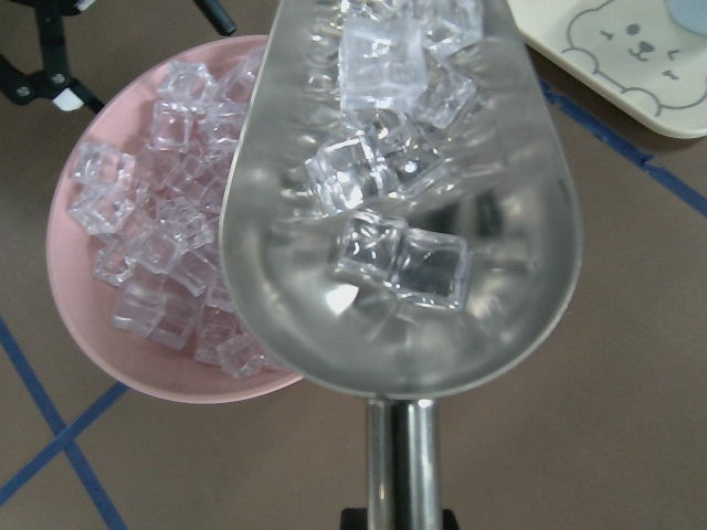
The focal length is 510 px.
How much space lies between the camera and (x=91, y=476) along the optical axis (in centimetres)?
33.0

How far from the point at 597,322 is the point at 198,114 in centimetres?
26.6

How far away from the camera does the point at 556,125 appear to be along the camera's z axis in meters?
0.34

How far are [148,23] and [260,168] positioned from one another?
0.36 metres

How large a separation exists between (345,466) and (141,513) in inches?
5.20

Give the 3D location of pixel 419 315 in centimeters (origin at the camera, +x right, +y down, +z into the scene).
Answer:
(1.7, 1.4, 13.9)

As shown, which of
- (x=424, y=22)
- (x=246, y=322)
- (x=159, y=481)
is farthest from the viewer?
(x=159, y=481)

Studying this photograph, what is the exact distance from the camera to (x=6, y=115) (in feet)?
1.41

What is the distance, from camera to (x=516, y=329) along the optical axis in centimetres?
13.4

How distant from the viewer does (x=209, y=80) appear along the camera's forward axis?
0.30 m

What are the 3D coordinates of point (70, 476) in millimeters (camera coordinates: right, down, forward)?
(-186, 139, 332)

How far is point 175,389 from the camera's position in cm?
24.9

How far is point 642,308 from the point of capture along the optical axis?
299 millimetres

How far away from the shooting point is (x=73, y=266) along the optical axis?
0.28 metres

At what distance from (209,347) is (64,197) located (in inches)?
4.65

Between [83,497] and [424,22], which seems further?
[83,497]

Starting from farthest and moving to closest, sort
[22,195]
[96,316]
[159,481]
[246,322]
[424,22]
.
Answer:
1. [22,195]
2. [159,481]
3. [96,316]
4. [424,22]
5. [246,322]

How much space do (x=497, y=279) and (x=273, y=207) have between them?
2.73 inches

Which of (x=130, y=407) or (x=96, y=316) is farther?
(x=130, y=407)

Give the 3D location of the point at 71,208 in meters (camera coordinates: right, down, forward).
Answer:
(-0.162, -0.032, 0.291)

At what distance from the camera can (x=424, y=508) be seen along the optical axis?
11.0 centimetres

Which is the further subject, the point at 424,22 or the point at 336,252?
the point at 424,22

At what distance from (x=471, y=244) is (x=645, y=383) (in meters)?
0.20
